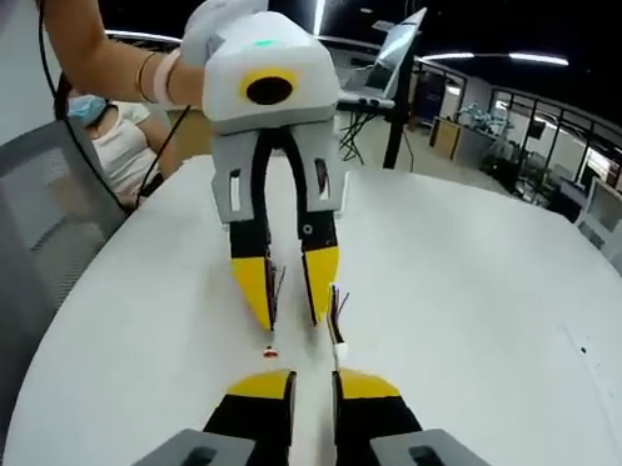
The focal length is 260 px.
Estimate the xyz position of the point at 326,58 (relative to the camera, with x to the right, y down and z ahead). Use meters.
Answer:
(0.008, -0.087, 0.109)

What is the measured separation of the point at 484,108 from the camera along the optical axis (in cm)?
457.8

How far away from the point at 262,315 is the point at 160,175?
77.5cm

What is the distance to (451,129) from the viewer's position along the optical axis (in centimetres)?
412.9

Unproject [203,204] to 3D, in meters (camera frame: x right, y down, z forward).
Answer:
(-0.152, -0.043, 0.351)

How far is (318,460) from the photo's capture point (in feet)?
0.363

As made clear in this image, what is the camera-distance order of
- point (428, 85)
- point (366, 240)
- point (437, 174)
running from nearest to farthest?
point (366, 240) < point (437, 174) < point (428, 85)

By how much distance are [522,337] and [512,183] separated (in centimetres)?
490.8

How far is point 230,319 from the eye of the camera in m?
0.196

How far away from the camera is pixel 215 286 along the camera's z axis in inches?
8.82

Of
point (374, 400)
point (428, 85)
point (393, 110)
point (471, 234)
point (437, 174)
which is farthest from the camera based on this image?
point (428, 85)

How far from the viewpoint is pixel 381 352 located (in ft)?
0.601

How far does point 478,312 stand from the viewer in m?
0.226

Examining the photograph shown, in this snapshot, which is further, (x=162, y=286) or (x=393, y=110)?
(x=393, y=110)

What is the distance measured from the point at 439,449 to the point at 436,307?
20.6 centimetres

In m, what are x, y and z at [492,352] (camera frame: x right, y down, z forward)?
(0.170, 0.107, 0.183)

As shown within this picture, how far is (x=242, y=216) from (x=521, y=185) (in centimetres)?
513.9

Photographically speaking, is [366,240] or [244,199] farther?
[366,240]

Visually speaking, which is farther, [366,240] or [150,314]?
[366,240]

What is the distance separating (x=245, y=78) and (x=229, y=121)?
38 millimetres

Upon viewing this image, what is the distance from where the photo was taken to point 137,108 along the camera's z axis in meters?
0.654

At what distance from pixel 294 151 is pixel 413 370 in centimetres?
18.2

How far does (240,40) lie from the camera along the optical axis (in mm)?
101
